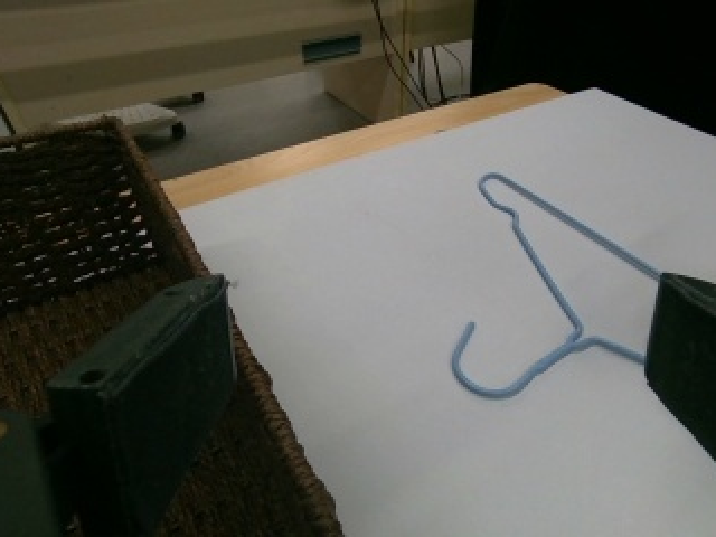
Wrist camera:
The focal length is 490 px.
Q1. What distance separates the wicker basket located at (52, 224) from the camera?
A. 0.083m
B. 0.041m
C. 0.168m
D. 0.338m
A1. D

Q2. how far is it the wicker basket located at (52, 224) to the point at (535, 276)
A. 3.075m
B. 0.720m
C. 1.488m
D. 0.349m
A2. D

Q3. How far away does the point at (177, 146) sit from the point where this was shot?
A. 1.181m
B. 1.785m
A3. B

